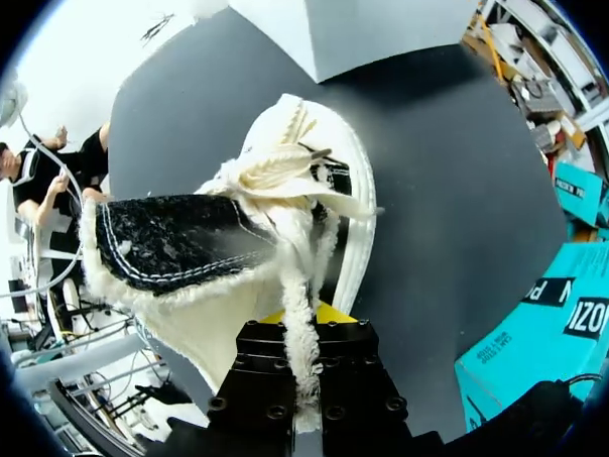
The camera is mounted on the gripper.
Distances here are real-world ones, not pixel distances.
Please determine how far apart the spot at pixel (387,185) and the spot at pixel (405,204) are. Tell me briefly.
~2.6 centimetres

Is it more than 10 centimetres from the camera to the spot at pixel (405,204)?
Yes

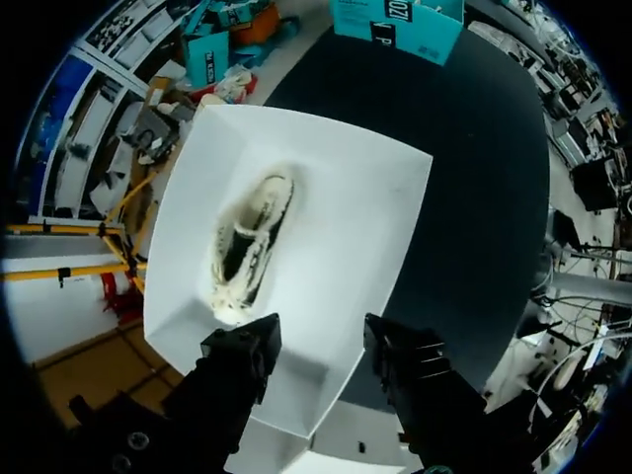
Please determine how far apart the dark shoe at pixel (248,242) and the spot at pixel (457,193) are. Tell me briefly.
~34.7 centimetres

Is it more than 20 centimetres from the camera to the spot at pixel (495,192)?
Yes

